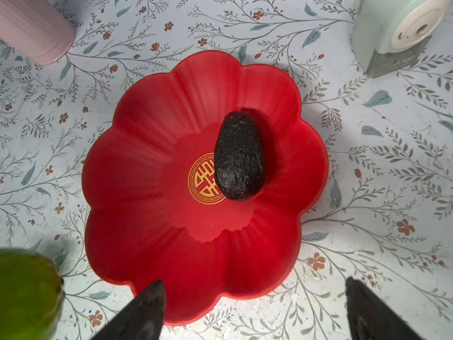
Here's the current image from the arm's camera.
<question>Which half of the picture would contain the pale green sharpener, right or left, after a flip that keeps the top and bottom edges where they are?
1) left 2) right</question>
<answer>1)</answer>
<question>Measured horizontally, which side edge of the photo is a shorter distance from the pale green sharpener: right or left?
1) left 2) right</question>
<answer>2)</answer>
